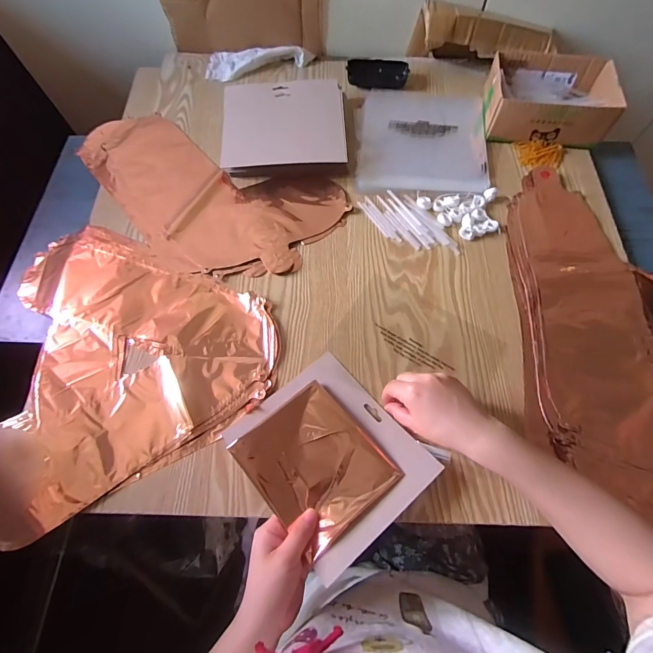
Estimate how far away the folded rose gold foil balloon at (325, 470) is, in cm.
39.6
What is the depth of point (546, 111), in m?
0.563
